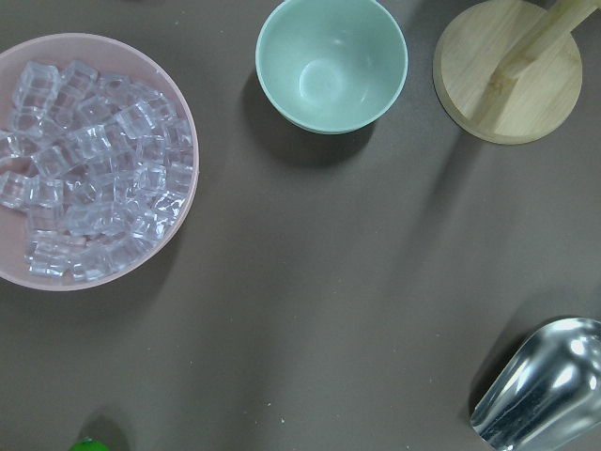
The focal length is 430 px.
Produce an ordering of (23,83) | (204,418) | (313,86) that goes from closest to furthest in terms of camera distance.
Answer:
(23,83)
(204,418)
(313,86)

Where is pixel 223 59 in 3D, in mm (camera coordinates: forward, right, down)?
(440, -79, -167)

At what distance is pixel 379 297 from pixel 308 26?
10.54 inches

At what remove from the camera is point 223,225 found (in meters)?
0.420

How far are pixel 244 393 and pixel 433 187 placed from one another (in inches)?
10.53

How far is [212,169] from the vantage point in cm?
42.7

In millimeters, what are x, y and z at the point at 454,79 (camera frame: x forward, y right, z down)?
(432, 153, -144)

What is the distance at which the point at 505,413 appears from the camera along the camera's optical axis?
1.288ft

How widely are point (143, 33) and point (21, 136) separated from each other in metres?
0.159

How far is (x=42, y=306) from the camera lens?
408 mm

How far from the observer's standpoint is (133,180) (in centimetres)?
36.9

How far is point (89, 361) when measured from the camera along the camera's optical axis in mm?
403

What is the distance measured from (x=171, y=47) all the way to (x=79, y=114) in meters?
0.123

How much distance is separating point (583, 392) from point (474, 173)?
0.728 ft

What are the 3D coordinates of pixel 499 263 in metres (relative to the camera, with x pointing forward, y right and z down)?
(0.422, 0.192, 0.038)

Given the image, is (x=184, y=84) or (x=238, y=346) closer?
(x=238, y=346)

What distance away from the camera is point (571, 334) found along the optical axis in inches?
15.51

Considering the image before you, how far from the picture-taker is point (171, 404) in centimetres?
40.0

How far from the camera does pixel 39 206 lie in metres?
0.373

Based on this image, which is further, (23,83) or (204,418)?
(204,418)

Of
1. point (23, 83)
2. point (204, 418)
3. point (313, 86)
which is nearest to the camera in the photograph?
point (23, 83)

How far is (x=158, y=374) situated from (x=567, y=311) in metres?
0.395

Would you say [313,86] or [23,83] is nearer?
[23,83]
